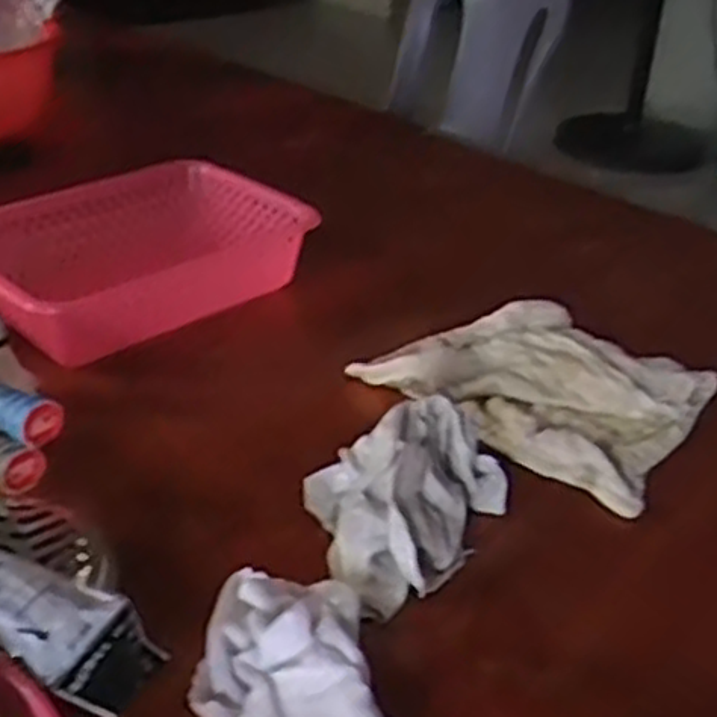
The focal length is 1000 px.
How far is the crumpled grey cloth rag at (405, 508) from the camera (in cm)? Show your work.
Edge pixels: (331, 578), (484, 453)
True span ≈ 13.1 cm
Span in pixels = sqrt((484 - 331)^2 + (578 - 453)^2) = 198 px
Distance from the camera = focal length * true span / span in pixels = 1000 * 13.1 / 198 = 66.2 cm
